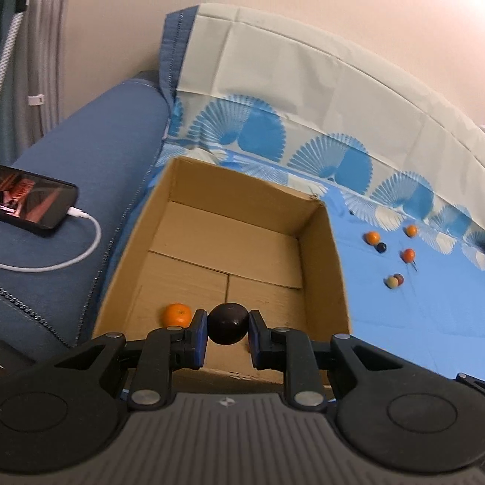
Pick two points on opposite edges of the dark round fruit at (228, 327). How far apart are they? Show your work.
Actual size ≈ 2.2 cm
Edges: (228, 302), (228, 344)
Size in pixels = 344 - 302 = 42 px
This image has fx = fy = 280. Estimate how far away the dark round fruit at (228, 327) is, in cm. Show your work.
Depth = focal length × actual size / size in pixels = 280 × 2.2 / 42 = 14.7 cm
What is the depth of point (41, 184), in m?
0.263
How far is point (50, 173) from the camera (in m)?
0.298
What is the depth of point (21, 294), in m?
0.204
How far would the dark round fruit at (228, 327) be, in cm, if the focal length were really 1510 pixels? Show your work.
Depth = focal length × actual size / size in pixels = 1510 × 2.2 / 42 = 79.1 cm
